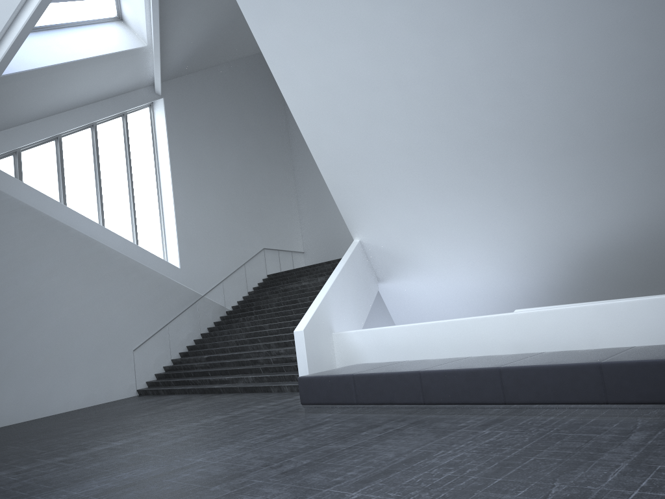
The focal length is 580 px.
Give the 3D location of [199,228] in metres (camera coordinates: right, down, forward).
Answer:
(-4.64, -0.74, 20.11)

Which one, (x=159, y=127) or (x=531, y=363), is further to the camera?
(x=159, y=127)

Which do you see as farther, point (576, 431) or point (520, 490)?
point (576, 431)

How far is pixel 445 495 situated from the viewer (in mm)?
4215

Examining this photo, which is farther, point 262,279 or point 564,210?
point 262,279

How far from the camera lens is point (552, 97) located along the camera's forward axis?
10.2m

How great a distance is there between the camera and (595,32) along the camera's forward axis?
8867 millimetres

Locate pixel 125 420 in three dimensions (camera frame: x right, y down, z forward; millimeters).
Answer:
(-3984, 3283, 11092)

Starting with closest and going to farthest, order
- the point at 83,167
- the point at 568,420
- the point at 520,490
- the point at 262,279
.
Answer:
the point at 520,490 < the point at 568,420 < the point at 83,167 < the point at 262,279

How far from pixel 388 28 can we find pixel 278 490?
8.58 meters

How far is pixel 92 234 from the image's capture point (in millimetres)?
15875

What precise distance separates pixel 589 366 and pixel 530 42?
5785 mm

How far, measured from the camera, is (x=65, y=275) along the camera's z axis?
48.8 feet

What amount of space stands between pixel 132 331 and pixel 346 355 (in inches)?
270

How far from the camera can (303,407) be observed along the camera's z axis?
9.00m

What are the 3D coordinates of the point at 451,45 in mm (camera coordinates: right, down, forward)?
(2135, -3660, 10320)

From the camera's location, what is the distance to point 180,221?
19254mm

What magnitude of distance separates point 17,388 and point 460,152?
11.3 m

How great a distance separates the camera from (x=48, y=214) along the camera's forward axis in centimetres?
1473

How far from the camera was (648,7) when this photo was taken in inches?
323

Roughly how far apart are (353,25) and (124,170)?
10177mm

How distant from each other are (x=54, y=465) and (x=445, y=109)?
9.13 metres

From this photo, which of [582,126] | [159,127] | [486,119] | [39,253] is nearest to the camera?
[582,126]
